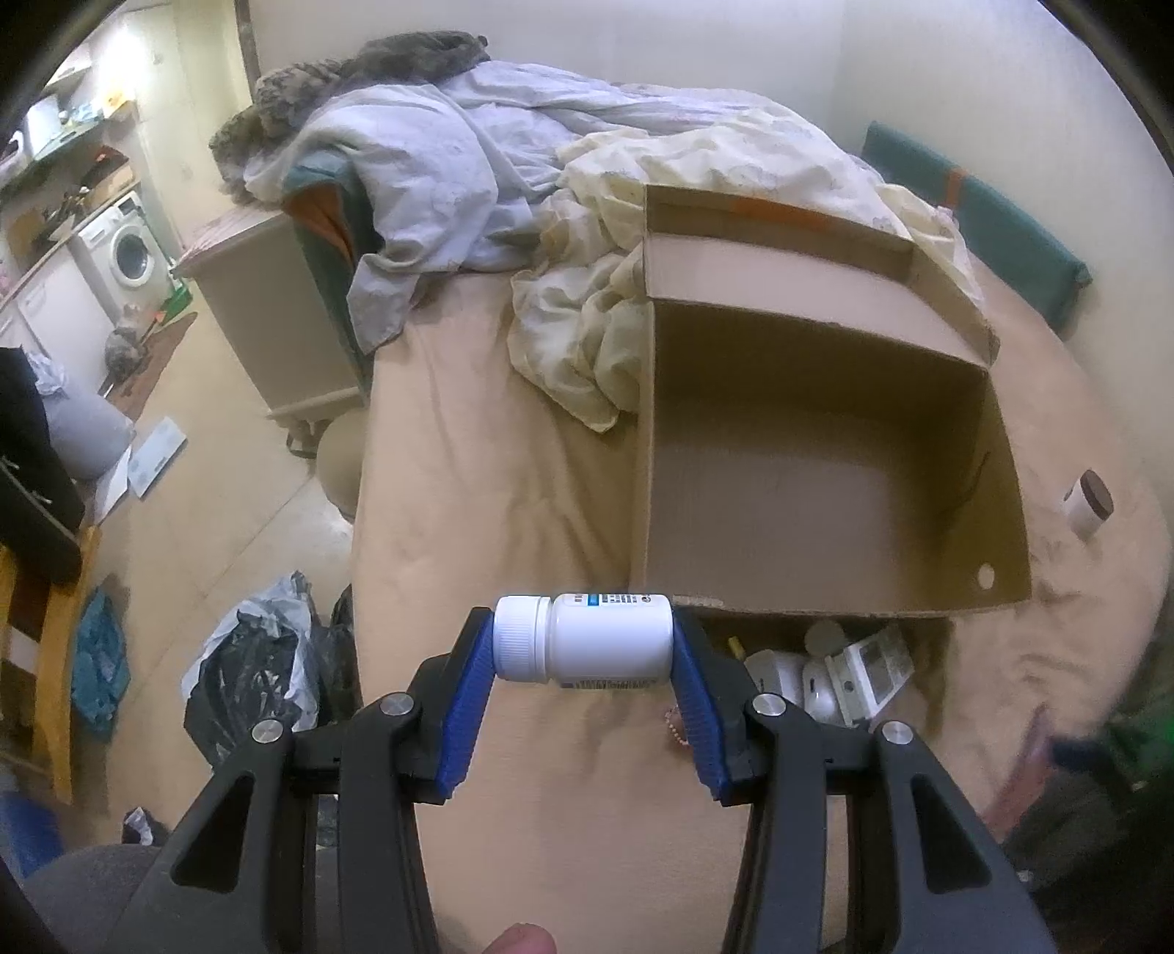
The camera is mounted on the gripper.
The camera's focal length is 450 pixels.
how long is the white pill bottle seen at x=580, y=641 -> About 4.4 cm
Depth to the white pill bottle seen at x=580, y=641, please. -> About 10.5 cm
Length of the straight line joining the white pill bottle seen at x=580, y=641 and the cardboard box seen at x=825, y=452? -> About 31.4 cm
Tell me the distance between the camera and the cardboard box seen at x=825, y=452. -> About 33.4 cm
